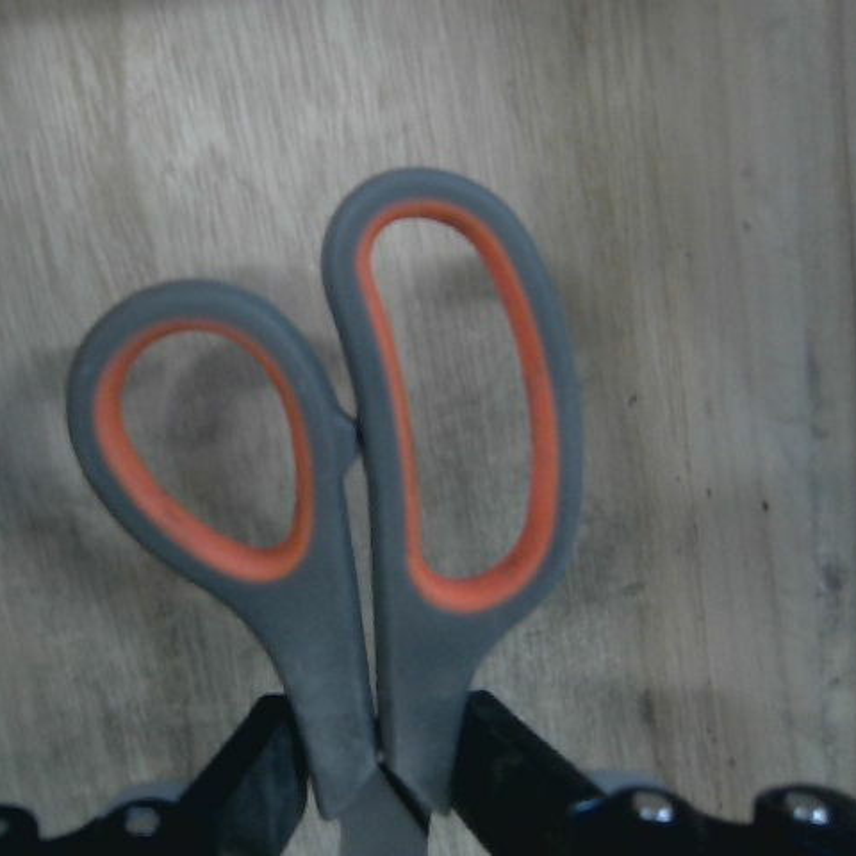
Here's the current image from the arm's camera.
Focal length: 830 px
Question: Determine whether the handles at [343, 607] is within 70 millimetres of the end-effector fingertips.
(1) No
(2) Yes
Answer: 2

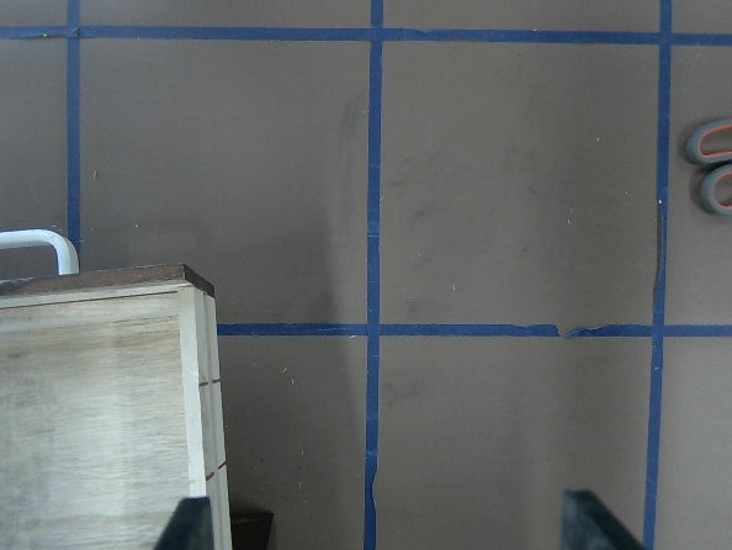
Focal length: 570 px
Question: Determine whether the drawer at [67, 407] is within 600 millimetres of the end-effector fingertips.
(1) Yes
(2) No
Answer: 1

